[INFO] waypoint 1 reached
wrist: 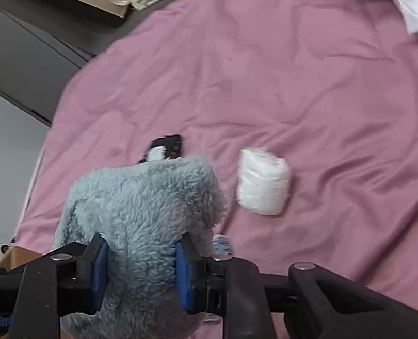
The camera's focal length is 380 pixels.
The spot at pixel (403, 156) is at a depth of 9.5 inches.
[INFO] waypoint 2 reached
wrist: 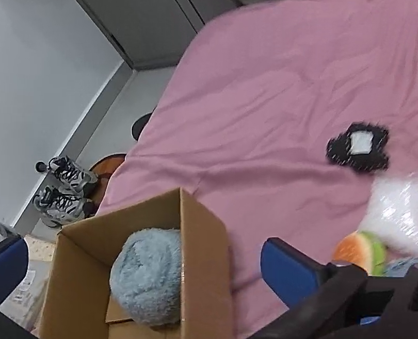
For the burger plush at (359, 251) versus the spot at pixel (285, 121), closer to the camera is the burger plush at (359, 251).
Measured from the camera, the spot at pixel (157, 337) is 14.2 inches away.
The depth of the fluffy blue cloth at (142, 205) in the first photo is 5.5 inches.
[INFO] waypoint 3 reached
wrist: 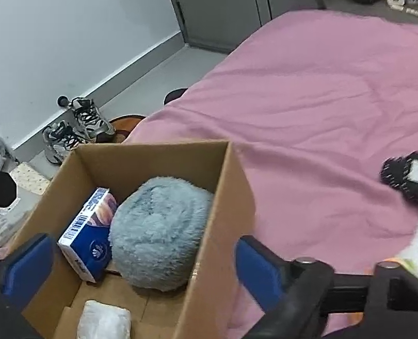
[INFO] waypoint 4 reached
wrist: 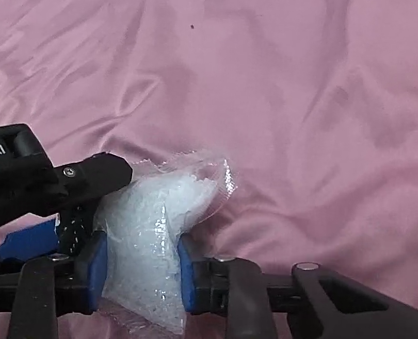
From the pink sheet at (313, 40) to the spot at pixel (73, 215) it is 5.5 inches.
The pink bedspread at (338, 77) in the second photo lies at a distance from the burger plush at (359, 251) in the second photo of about 9.8 inches.
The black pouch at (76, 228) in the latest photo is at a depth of 5.6 inches.
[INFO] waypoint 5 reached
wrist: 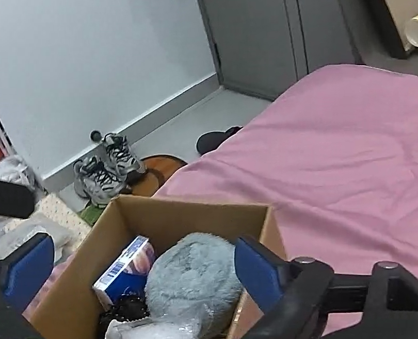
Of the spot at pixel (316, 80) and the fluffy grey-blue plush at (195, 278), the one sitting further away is the spot at pixel (316, 80).
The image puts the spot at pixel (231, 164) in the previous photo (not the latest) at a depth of 7.0 inches.
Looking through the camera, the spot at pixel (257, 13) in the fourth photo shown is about 8.1 inches away.
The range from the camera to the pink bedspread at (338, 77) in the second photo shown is 17.9 inches.
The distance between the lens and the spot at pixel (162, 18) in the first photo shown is 22.9 inches.
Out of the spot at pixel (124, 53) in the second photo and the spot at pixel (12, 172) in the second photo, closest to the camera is the spot at pixel (12, 172) in the second photo.
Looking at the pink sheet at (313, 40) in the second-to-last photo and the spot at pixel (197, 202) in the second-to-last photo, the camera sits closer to the spot at pixel (197, 202) in the second-to-last photo.
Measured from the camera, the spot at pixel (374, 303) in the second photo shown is 3.3 inches away.
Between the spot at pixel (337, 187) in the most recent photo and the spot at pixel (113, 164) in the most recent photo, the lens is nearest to the spot at pixel (337, 187) in the most recent photo.
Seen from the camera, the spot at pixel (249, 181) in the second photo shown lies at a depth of 16.9 inches.
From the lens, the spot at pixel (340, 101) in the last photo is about 22.0 inches away.
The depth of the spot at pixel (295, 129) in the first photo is 12.3 inches.
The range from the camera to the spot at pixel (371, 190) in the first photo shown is 9.6 inches.
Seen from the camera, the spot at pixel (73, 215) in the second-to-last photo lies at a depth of 5.6 inches.
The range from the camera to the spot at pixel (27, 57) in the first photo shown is 54.6 inches.
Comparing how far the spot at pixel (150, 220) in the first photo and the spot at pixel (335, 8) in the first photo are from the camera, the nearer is the spot at pixel (150, 220) in the first photo.
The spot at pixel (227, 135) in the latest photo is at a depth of 51.3 inches.
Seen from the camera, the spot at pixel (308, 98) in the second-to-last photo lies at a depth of 6.7 inches.
